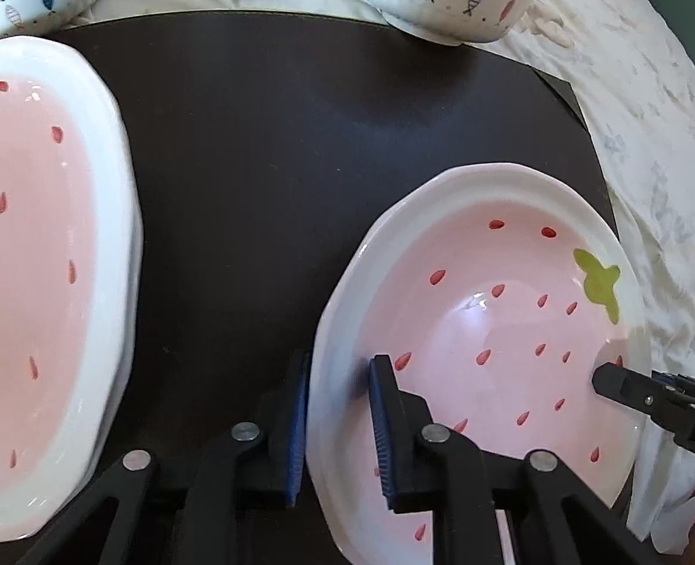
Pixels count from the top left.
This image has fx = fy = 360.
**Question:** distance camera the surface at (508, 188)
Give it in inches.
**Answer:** It's about 5.6 in away.

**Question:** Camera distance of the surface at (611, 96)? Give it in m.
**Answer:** It's about 0.231 m away.

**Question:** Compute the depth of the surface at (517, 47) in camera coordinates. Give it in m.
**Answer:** 0.211 m.

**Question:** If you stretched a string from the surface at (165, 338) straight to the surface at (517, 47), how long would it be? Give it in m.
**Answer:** ~0.299 m

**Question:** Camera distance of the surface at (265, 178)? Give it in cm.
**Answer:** Depth: 13.9 cm.

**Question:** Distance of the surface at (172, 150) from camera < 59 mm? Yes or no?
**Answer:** no

